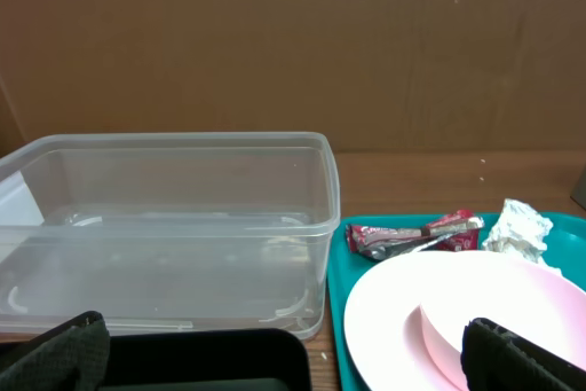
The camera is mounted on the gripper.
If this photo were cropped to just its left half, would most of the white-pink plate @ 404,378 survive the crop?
no

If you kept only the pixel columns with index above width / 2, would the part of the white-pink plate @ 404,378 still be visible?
yes

